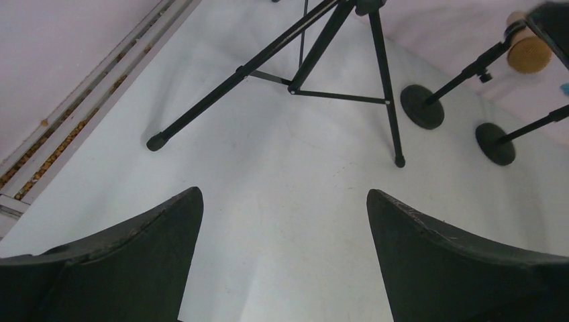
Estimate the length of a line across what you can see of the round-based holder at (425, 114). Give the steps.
Actual size: about 10.9 cm
Opposite edges: (406, 87), (437, 126)
Apparent size = sqrt((437 - 406)^2 + (126 - 87)^2) = 50 px
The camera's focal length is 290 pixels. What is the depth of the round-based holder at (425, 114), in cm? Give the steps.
Depth = focal length * actual size / apparent size = 290 * 10.9 / 50 = 63.2 cm
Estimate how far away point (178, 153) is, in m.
0.404
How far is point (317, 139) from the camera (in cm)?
50.4
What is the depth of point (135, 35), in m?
0.500
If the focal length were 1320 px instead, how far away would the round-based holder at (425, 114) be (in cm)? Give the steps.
Depth = focal length * actual size / apparent size = 1320 * 10.9 / 50 = 287.8 cm
